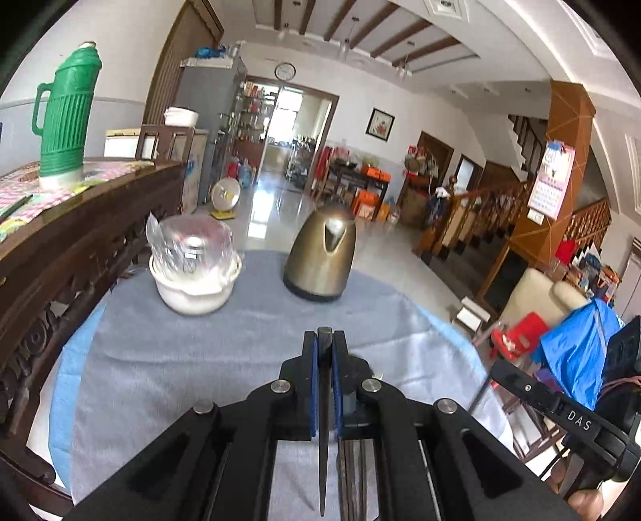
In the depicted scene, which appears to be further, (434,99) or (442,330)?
(434,99)

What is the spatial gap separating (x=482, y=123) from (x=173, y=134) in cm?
549.8

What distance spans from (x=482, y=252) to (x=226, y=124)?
3.678 meters

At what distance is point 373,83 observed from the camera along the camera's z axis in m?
3.451

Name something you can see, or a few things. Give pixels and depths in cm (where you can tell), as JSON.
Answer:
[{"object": "clear plastic bag", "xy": [194, 273]}, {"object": "brass-coloured metal kettle", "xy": [323, 253], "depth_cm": 51.5}, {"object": "grey woven tablecloth", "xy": [168, 361], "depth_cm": 30.8}, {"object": "green ribbed thermos flask", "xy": [66, 116]}]

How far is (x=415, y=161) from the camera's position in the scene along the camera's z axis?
4.320m

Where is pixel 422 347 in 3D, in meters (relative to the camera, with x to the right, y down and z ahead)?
(0.237, 0.167, 0.519)

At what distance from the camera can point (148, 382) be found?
0.862ft

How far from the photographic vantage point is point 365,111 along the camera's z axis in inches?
148.23

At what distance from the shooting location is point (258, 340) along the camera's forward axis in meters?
0.415

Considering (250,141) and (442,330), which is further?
(250,141)

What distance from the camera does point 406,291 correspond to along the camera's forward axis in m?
2.135

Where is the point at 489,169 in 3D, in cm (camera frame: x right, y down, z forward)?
(404.7, -252.3, 443.3)

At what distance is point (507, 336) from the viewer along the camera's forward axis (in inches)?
52.20

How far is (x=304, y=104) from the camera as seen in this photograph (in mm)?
3748

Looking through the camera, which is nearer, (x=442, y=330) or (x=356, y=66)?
(x=442, y=330)

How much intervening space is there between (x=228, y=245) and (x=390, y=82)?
4.938 metres

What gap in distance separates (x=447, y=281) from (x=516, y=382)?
2782 millimetres
